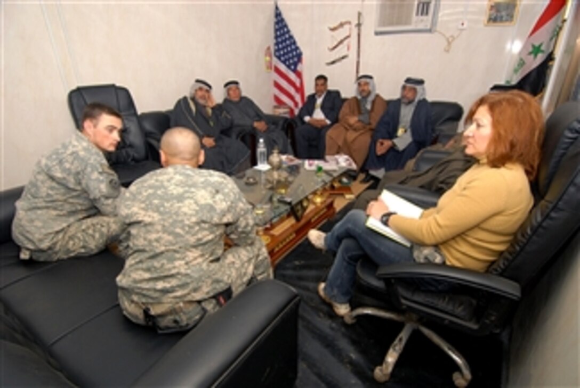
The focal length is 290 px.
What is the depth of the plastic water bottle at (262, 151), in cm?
276.4
